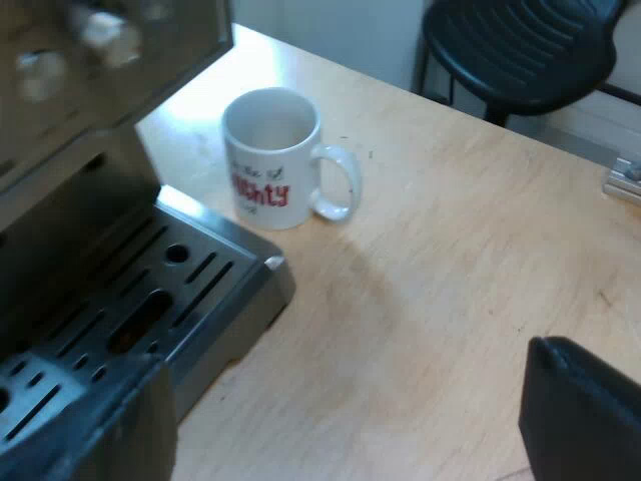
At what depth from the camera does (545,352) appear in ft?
0.357

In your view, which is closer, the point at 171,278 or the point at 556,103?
the point at 171,278

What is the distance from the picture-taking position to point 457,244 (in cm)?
53.1

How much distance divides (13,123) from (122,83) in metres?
0.053

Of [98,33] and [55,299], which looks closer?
[98,33]

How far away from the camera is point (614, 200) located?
1.853 feet

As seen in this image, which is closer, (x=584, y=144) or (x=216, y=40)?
(x=216, y=40)

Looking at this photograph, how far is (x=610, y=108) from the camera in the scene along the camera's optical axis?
1.425 meters

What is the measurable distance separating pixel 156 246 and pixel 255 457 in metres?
0.168

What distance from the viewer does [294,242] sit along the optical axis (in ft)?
1.733

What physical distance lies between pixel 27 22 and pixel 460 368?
35.7 centimetres

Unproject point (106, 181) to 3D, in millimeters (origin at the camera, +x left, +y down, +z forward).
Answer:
(158, -53, 435)

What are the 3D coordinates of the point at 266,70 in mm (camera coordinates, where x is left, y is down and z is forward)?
(69, -207, 680)

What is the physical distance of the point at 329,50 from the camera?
151.6 centimetres

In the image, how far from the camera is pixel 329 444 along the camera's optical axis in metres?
0.418

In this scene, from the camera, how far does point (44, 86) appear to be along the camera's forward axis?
23.0 cm

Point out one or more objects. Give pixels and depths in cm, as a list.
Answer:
- espresso machine (100,90): 25.4 cm
- wooden table (451,261): 51.9 cm
- black chair (521,45): 109.2 cm

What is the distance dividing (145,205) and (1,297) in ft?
0.406
